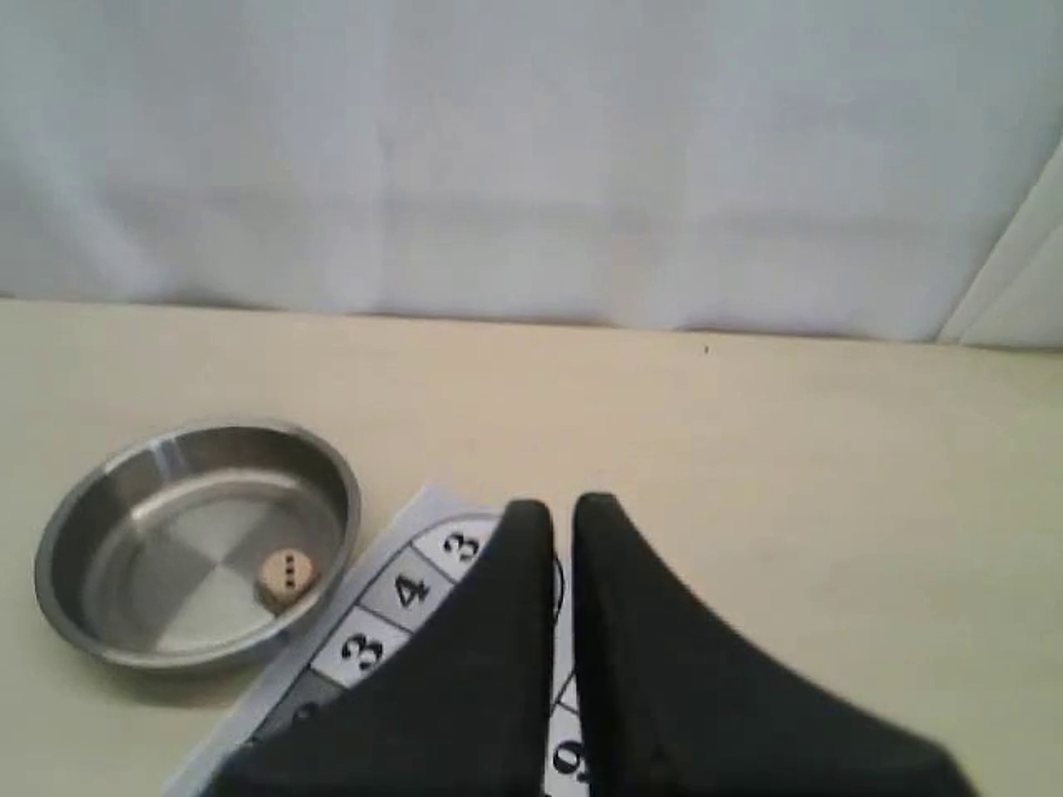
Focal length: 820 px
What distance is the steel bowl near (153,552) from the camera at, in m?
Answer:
0.510
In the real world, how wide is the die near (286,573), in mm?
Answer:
36
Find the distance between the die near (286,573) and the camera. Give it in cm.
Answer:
47.4
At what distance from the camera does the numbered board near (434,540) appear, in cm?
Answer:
52.8
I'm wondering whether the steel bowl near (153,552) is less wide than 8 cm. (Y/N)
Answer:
N
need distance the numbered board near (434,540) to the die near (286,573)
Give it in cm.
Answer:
9.6
